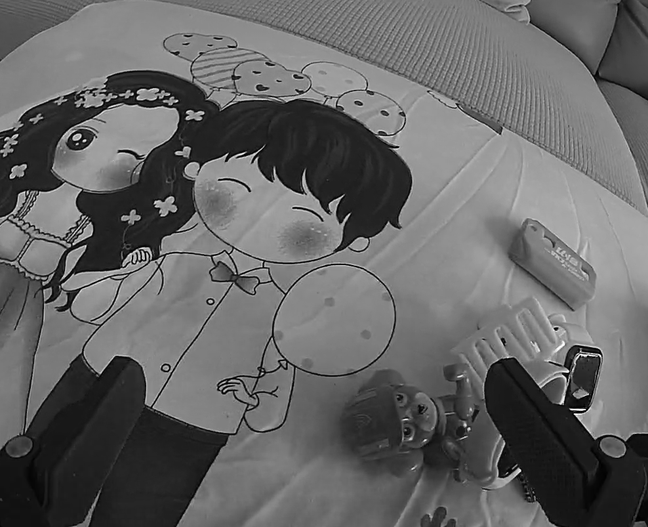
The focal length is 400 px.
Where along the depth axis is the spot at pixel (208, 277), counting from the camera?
20.2 cm

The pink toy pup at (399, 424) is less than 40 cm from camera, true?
Yes

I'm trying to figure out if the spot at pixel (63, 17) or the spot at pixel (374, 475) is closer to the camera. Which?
The spot at pixel (374, 475)

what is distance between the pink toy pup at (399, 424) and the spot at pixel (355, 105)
24.3 cm

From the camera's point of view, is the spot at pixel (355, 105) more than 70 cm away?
No

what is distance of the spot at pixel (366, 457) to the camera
15.6 cm

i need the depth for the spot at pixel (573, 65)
58.7 cm

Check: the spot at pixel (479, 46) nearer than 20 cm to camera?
No

